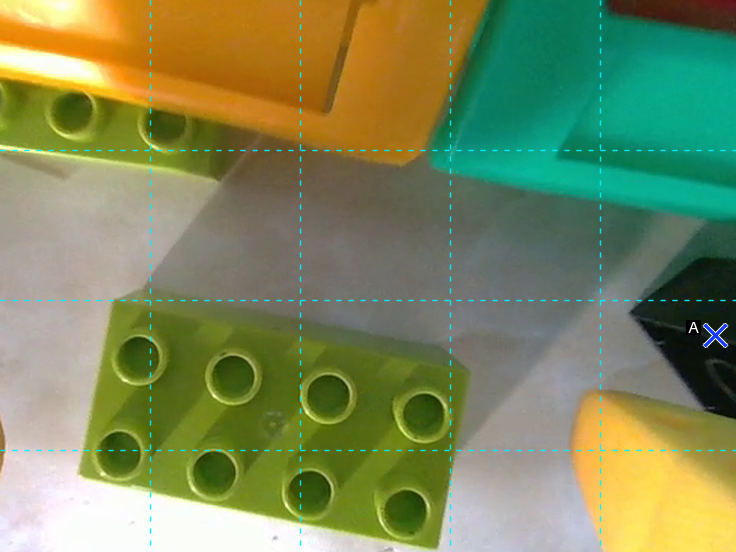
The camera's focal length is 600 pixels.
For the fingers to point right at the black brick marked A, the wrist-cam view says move up.
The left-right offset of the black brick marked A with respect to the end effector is 7 centimeters right.
